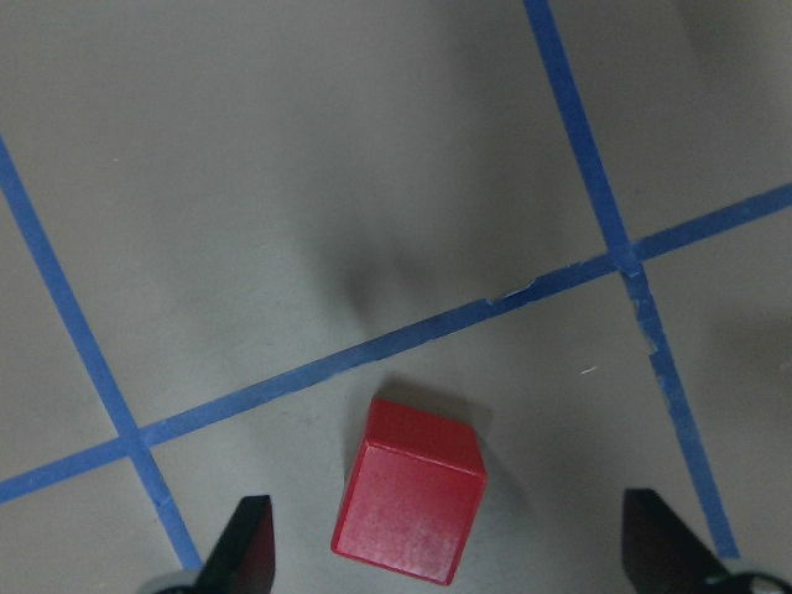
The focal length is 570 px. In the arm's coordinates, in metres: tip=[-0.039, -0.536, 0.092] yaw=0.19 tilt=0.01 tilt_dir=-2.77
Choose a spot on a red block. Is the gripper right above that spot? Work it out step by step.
Red block: at (413, 494)
Going straight down, the gripper lands at: (430, 400)
Error right in the picture ≈ -0.008 m
Error up in the picture ≈ -0.024 m
Picture right, in the arm's axes = (cos(yaw), sin(yaw)) = (cos(0.19), sin(0.19)) = (0.982, 0.189)
Picture up, in the arm's axes = (-sin(yaw), cos(yaw)) = (-0.189, 0.982)
Move = error right × picture right + error up × picture up = -0.008 × (0.982, 0.189) + (-0.024) × (-0.189, 0.982) = (-0.003, -0.025) m
Goal = tip + move = (-0.039, -0.536) + (-0.003, -0.025) = (-0.042, -0.561) m
Distance to move = √((-0.003)² + (-0.025)²) = 0.025 m
Lined up (within 0.02 m)? 0.025 ≥ 0.02, so no
